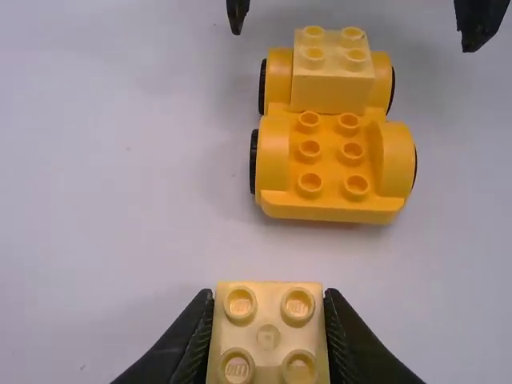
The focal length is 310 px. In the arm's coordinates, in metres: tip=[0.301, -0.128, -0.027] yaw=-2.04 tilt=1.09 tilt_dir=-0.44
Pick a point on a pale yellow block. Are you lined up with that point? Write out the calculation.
Pale yellow block: at (332, 72)
Where the gripper would land, going straight down: (264, 308)
Offset right in the image ≈ 0.029 m
Offset up in the image ≈ 0.083 m
Image right, in the arm's axes = (cos(yaw), sin(yaw)) = (cos(-2.04), sin(-2.04)) = (-0.452, -0.892)
Image up, in the arm's axes = (-sin(yaw), cos(yaw)) = (0.892, -0.452)
Move = offset right × image right + offset up × image up = 0.029 × (-0.452, -0.892) + 0.083 × (0.892, -0.452) = (0.061, -0.063) m
Goal = tip + move = (0.301, -0.128) + (0.061, -0.063) = (0.362, -0.191) m
Length of the move = √(0.061² + (-0.063)²) = 0.088 m
Lined up (within 0.02 m)? 0.088 ≥ 0.02, so no
